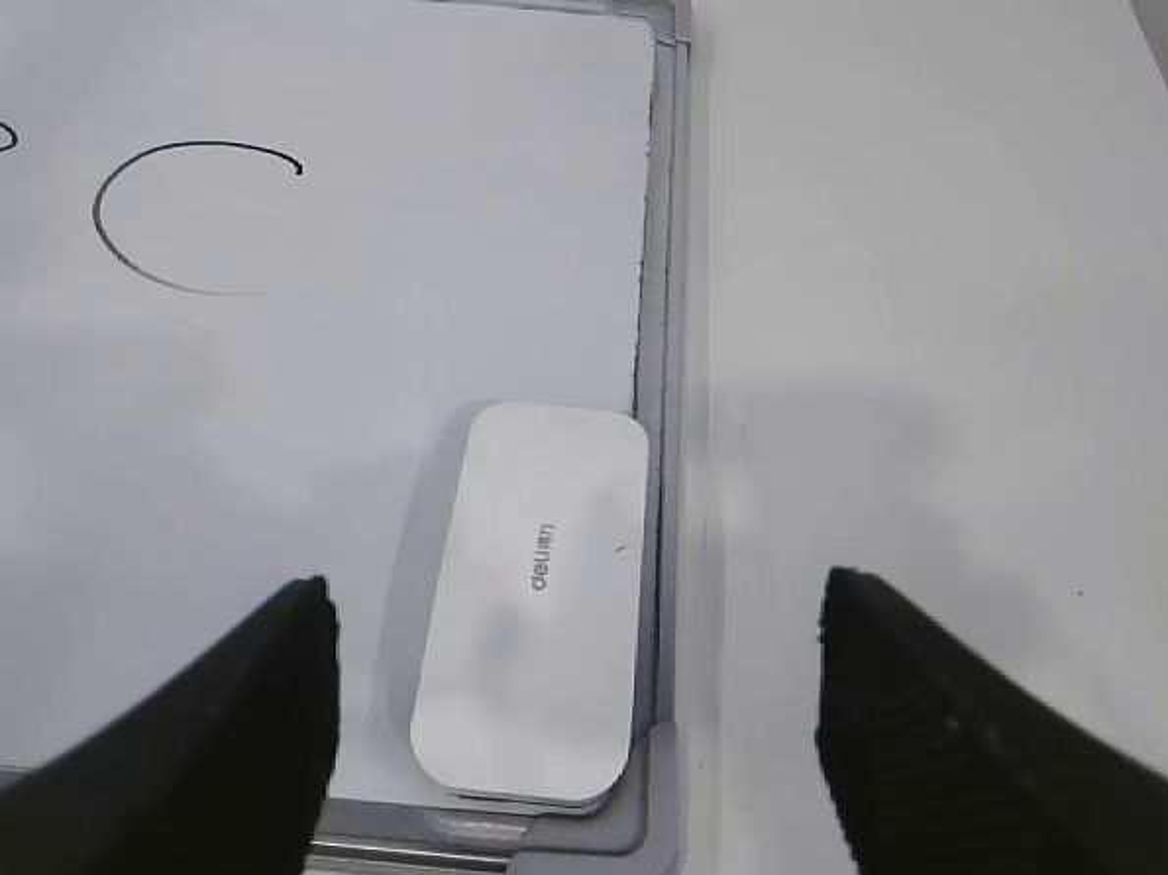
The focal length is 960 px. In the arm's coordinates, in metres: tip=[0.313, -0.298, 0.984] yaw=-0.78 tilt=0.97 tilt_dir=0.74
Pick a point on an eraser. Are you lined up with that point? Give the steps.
Eraser: at (534, 601)
Where the gripper would land if lowered vertically: (523, 849)
Error right in the picture ≈ 0.002 m
Error up in the picture ≈ 0.065 m
Picture right, in the arm's axes = (cos(yaw), sin(yaw)) = (cos(-0.78), sin(-0.78)) = (0.711, -0.703)
Picture up, in the arm's axes = (-sin(yaw), cos(yaw)) = (0.703, 0.711)
Move = error right × picture right + error up × picture up = 0.002 × (0.711, -0.703) + 0.065 × (0.703, 0.711) = (0.047, 0.045) m
Target = tip + move = (0.313, -0.298) + (0.047, 0.045) = (0.360, -0.253) m
Length of the move = √(0.047² + 0.045²) = 0.065 m
Lined up (within 0.02 m)? 0.065 ≥ 0.02, so no
